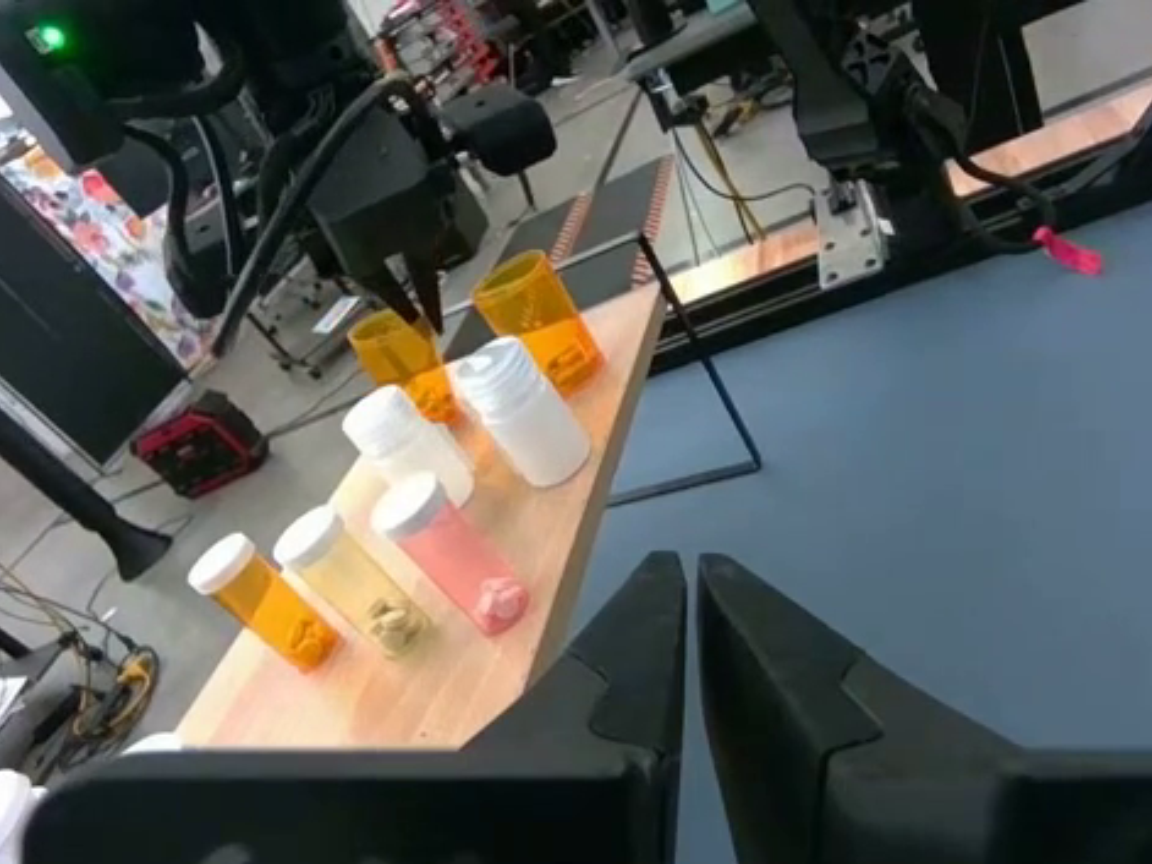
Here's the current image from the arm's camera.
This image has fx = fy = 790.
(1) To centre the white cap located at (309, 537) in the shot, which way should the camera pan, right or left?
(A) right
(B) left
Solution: B
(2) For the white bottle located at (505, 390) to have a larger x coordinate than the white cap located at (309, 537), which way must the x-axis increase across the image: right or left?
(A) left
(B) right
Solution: B
